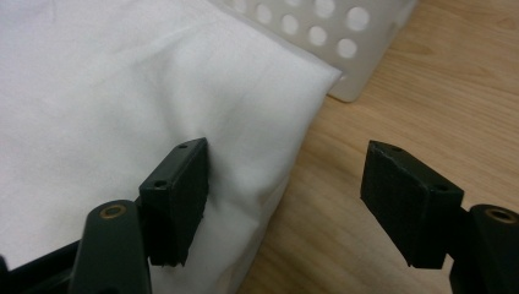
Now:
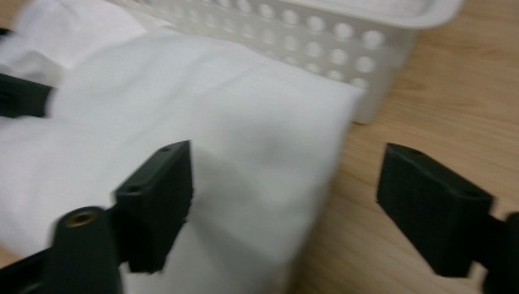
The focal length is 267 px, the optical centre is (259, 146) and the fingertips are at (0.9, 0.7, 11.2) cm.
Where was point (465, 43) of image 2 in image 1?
[477, 8]
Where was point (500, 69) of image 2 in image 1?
[513, 39]
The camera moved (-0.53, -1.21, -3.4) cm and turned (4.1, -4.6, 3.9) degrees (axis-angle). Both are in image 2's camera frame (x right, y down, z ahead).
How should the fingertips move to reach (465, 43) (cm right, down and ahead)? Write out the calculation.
In image 1: (477, 8)
Lens distortion: small
Corrected for the turn = (477, 8) rotated by (-4.1, 4.6, -3.9) degrees = (496, 7)
Parallax in y = 7 - 43 = -36 px
Pixels from centre = 7 - 146 = -139 px
Depth = (focal length * move down - pixels from centre * move ahead) / parallax = (267 * (-1.21) - (-139) * (-3.4)) / (-36) = (-323.07 - 472.6) / (-36) = -795.67 / (-36) = 22.1 cm
Right of the camera ~ 17.3 cm
Down from the camera ~ -8.6 cm
Offset = (right, down, depth) - fingertips = (17.3, -8.6, 22.1) - (0.9, 0.7, 11.2) = (16.4, -9.3, 10.9) cm
If I closed now, would that point be between the fingertips? no
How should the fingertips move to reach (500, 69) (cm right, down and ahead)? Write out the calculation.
In image 1: (513, 39)
Lens distortion: small
Corrected for the turn = (513, 39) rotated by (-4.1, 4.6, -3.9) degrees = (541, 34)
Parallax in x = 541 - 500 = 41 px
Pixels from centre = 541 - 259 = 282 px
Depth = (focal length * move right - pixels from centre * move ahead) / parallax = (267 * (-0.53) - 282 * (-3.4)) / 41 = (-141.51 - (-958.8)) / 41 = 817.29 / 41 = 19.9 cm
Right of the camera ~ 18.1 cm
Down from the camera ~ -5.8 cm
Offset = (right, down, depth) - fingertips = (18.1, -5.8, 19.9) - (0.9, 0.7, 11.2) = (17.2, -6.5, 8.7) cm
If I closed now, would that point be between the fingertips? no
